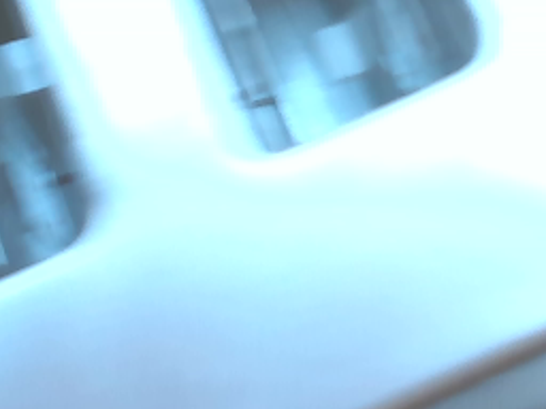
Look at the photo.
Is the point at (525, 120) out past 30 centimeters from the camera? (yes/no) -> No
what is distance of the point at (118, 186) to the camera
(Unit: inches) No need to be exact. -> 7 inches
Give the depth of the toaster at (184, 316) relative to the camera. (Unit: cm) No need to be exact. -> 17 centimeters
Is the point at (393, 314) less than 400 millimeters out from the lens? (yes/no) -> Yes
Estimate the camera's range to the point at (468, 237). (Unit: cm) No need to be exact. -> 17 centimeters
